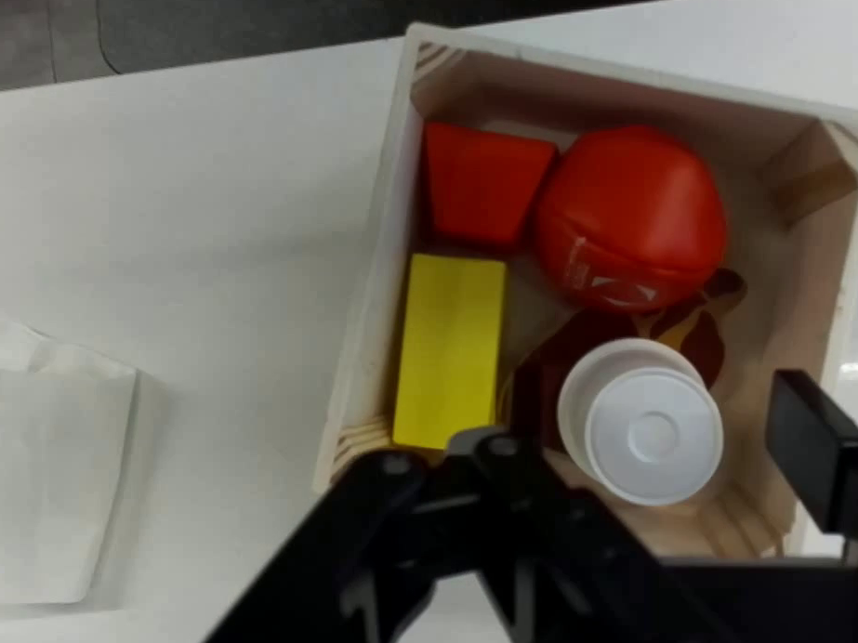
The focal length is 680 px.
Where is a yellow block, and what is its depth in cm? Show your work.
Location: (452, 352)
Endpoints: (441, 449), (458, 257)
Apparent size = √((458 - 441)² + (449 - 257)²) = 193 px
Physical size ≈ 6.0 cm
Distance from the camera = focal length · physical size / apparent size = 680 · 6.0 / 193 = 21.1 cm
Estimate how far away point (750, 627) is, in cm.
8.4
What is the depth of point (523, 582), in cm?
10.3
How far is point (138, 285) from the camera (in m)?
0.252
